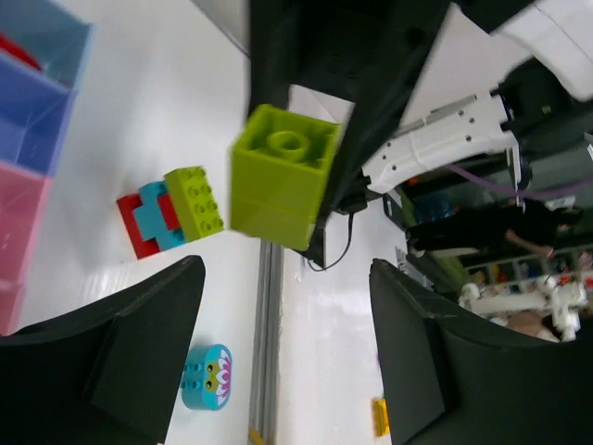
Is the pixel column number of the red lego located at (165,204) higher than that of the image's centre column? no
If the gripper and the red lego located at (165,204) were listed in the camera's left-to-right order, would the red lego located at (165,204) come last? no
